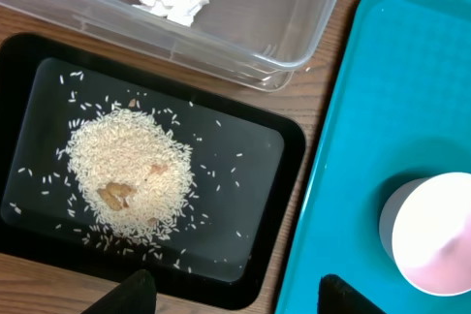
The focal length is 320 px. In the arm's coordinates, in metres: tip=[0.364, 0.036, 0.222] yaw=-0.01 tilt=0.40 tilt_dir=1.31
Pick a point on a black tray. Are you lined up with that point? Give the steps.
Black tray: pixel (29, 110)
Spot straight below the gripper: (213, 193)
Offset right in the image ≈ -0.173 m
Offset up in the image ≈ 0.078 m
Image right, in the arm's axes = (cos(yaw), sin(yaw)) = (cos(-0.01), sin(-0.01)) = (1.000, -0.010)
Image up, in the arm's axes = (-sin(yaw), cos(yaw)) = (0.010, 1.000)
Move = offset right * image right + offset up * image up = -0.173 * (1.000, -0.010) + 0.078 * (0.010, 1.000) = (-0.172, 0.080) m
Target = tip + move = (0.364, 0.036) + (-0.172, 0.080) = (0.192, 0.116) m
Distance to move = sqrt((-0.172)^2 + 0.080^2) = 0.190 m
Lined up (within 0.02 m)? 0.190 >= 0.02, so no
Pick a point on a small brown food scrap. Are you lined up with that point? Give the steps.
Small brown food scrap: pixel (111, 200)
Spot straight below the gripper: (213, 193)
Offset right in the image ≈ -0.099 m
Offset up in the image ≈ -0.006 m
Image right, in the arm's axes = (cos(yaw), sin(yaw)) = (cos(-0.01), sin(-0.01)) = (1.000, -0.010)
Image up, in the arm's axes = (-sin(yaw), cos(yaw)) = (0.010, 1.000)
Move = offset right * image right + offset up * image up = -0.099 * (1.000, -0.010) + (-0.006) * (0.010, 1.000) = (-0.099, -0.005) m
Target = tip + move = (0.364, 0.036) + (-0.099, -0.005) = (0.265, 0.031) m
Distance to move = sqrt((-0.099)^2 + (-0.005)^2) = 0.099 m
Lined up (within 0.02 m)? 0.099 >= 0.02, so no
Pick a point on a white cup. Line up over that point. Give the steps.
White cup: pixel (445, 224)
Spot straight below the gripper: (213, 193)
Offset right in the image ≈ 0.244 m
Offset up in the image ≈ -0.033 m
Image right, in the arm's axes = (cos(yaw), sin(yaw)) = (cos(-0.01), sin(-0.01)) = (1.000, -0.010)
Image up, in the arm's axes = (-sin(yaw), cos(yaw)) = (0.010, 1.000)
Move = offset right * image right + offset up * image up = 0.244 * (1.000, -0.010) + (-0.033) * (0.010, 1.000) = (0.244, -0.035) m
Target = tip + move = (0.364, 0.036) + (0.244, -0.035) = (0.608, 0.001) m
Distance to move = sqrt(0.244^2 + (-0.035)^2) = 0.246 m
Lined up to begin with (within 0.02 m)? 0.246 >= 0.02, so no
